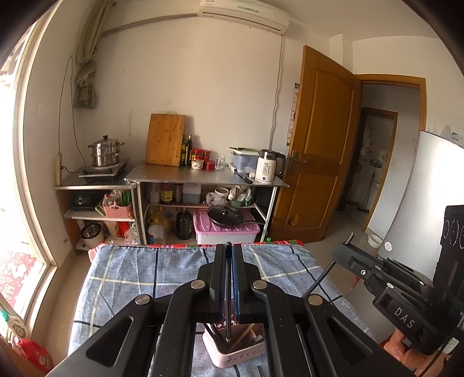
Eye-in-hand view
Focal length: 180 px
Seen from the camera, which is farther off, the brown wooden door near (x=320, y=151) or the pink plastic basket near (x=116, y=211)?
the brown wooden door

